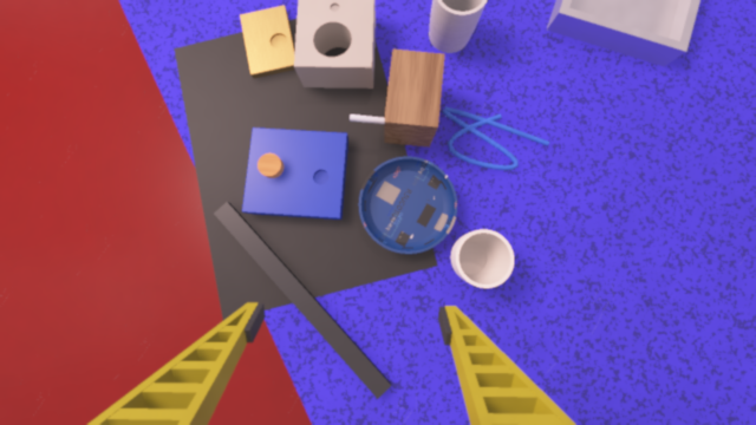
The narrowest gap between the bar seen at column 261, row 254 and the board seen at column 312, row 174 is 0.6 cm.
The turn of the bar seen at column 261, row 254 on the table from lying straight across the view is 46 deg.
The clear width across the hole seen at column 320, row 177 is 1.6 cm.
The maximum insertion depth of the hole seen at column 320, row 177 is 0.5 cm.
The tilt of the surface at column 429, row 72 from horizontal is 0 deg.
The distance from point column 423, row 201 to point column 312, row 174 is 11.5 cm.
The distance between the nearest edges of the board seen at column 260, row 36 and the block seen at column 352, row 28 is 0.7 cm.
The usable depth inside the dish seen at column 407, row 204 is 1.4 cm.
